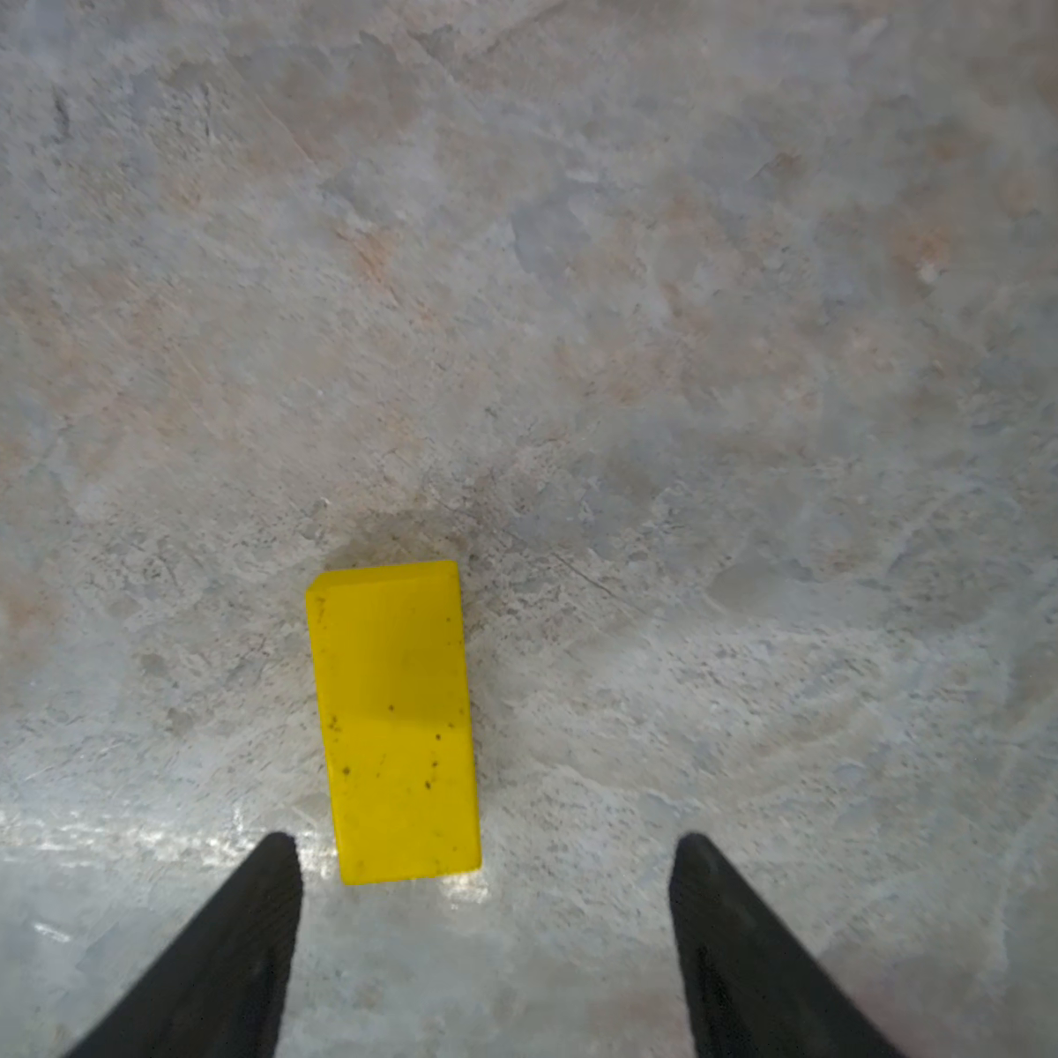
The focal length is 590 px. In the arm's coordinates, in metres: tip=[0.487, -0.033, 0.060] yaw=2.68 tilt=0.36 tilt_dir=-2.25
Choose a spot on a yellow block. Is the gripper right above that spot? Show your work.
Yellow block: at (398, 724)
Going straight down, the gripper lands at: (483, 768)
Error right in the picture ≈ -0.018 m
Error up in the picture ≈ 0.010 m
Picture right, in the arm's axes = (cos(yaw), sin(yaw)) = (cos(2.68), sin(2.68)) = (-0.895, 0.445)
Picture up, in the arm's axes = (-sin(yaw), cos(yaw)) = (-0.445, -0.895)
Move = error right × picture right + error up × picture up = -0.018 × (-0.895, 0.445) + 0.010 × (-0.445, -0.895) = (0.012, -0.017) m
Target = tip + move = (0.487, -0.033) + (0.012, -0.017) = (0.499, -0.050) m
Length of the move = √(0.012² + (-0.017)²) = 0.021 m
Lined up (within 0.02 m)? 0.021 ≥ 0.02, so no
